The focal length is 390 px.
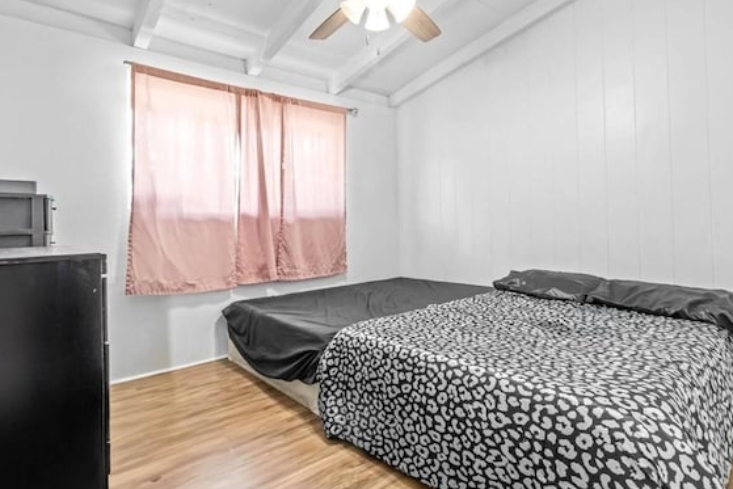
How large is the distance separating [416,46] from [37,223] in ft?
10.6

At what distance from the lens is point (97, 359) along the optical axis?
3.93ft

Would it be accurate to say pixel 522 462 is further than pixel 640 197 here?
No

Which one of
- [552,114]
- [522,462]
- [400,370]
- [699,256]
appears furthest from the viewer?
[552,114]

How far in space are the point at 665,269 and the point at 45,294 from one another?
3.42 m

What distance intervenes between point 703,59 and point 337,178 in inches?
115

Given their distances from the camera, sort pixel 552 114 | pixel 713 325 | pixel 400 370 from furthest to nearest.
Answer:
1. pixel 552 114
2. pixel 713 325
3. pixel 400 370

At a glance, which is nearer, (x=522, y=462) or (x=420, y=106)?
(x=522, y=462)

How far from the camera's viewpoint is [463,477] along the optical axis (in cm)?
147

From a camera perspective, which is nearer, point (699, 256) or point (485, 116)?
point (699, 256)

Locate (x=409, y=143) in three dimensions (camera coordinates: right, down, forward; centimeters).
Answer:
(50, -116, 455)

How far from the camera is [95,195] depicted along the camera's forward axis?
9.05 ft

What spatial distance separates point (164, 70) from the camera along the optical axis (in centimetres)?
299

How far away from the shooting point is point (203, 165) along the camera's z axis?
3152mm

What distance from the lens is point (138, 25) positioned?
2.74m

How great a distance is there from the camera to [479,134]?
383cm

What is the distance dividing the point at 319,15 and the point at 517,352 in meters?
2.80

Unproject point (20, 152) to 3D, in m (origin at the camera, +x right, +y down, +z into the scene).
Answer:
(-2.20, -0.58, 2.49)

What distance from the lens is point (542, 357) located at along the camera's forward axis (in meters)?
1.61

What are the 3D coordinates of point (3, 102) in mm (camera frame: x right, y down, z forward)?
(-2253, -877, 2436)

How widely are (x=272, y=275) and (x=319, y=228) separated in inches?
27.3

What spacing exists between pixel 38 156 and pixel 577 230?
3.92 m

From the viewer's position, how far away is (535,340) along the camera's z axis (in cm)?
187
